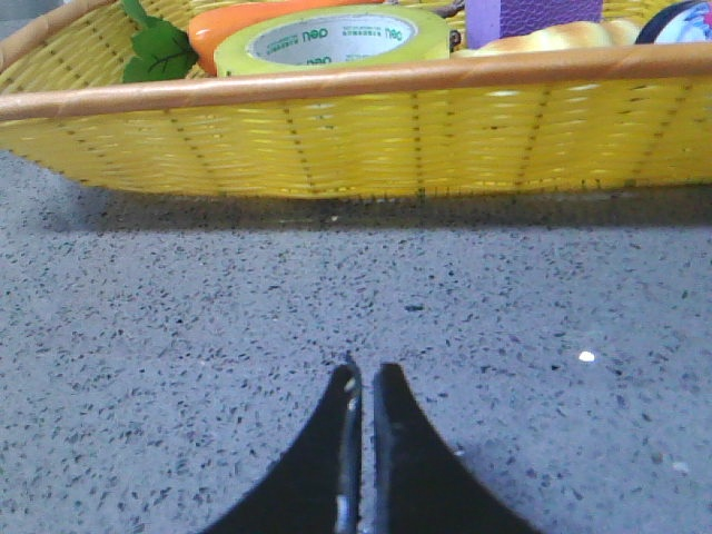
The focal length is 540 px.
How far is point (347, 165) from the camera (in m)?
0.22
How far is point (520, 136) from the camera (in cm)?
19.6
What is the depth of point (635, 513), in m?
0.13
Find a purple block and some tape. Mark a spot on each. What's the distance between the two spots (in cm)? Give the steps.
Purple block: pixel (493, 19), depth ≈ 31.2 cm
Tape: pixel (359, 36), depth ≈ 29.8 cm
Offset across the image ≈ 7.7 cm
Depth offset = 31.2 - 29.8 = 1.4 cm
Straight-line distance = √(offset across the image² + depth offset²) = √(7.7² + 1.4²) = 7.8 cm
